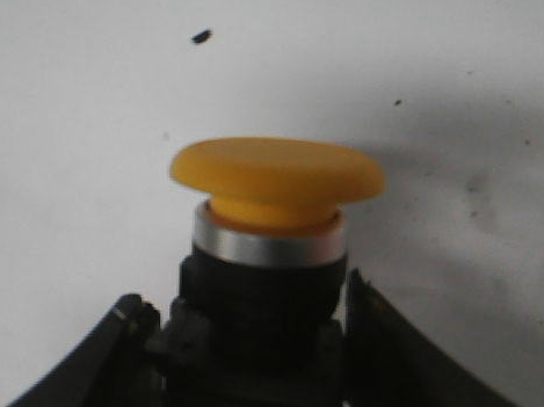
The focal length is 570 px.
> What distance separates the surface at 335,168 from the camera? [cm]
10.8cm
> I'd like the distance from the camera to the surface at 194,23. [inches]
6.4in
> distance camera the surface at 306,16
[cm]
15.7cm
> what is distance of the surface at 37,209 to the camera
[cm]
17.9cm
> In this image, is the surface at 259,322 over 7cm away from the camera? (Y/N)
Y
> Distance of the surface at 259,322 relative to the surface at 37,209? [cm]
11.2cm
